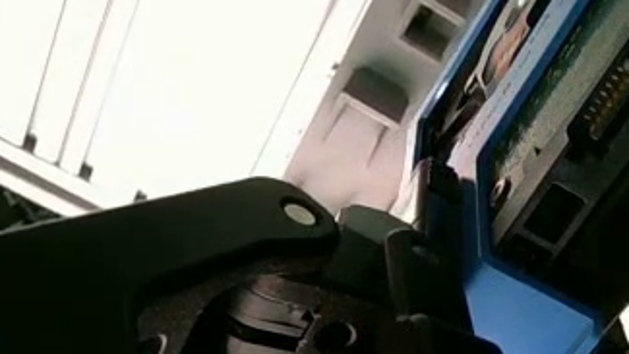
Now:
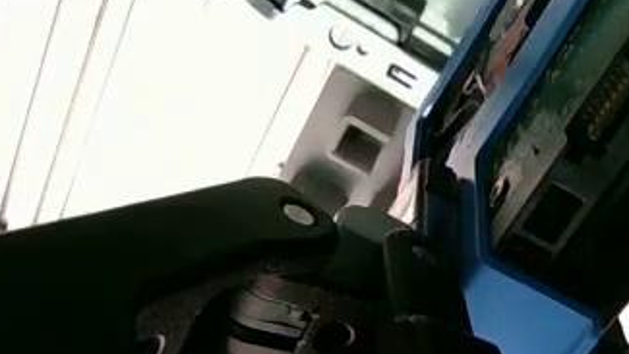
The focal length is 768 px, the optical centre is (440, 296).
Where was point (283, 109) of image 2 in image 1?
[341, 0]
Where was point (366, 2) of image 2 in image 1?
out of view
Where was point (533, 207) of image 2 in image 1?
moved
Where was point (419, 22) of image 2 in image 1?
out of view
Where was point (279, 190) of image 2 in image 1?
on the gripper
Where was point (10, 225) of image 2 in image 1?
[40, 138]
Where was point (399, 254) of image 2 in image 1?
on the gripper
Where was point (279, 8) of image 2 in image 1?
out of view
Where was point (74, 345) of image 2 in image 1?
on the gripper
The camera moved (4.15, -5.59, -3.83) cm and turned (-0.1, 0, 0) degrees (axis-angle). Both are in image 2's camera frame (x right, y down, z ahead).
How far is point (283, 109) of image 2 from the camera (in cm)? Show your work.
Same point in image 1: (341, 0)
Lens distortion: small
With the camera's turn undone = (341, 0) rotated by (0.1, 0, 0) degrees = (341, -2)
Parallax in y = -2 - 109 = -111 px
Pixels from centre = -2 - 296 = -298 px
Depth = (focal length × move down - pixels from centre × move ahead) / parallax = (768 × (-5.59) - (-298) × (-3.83)) / (-111) = (-4293.12 - 1141.34) / (-111) = -5434.46 / (-111) = 49.0 cm
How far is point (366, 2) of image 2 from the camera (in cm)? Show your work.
Same point in image 1: out of view, so can't triangulate
Estimated depth ≈ 28.4 cm
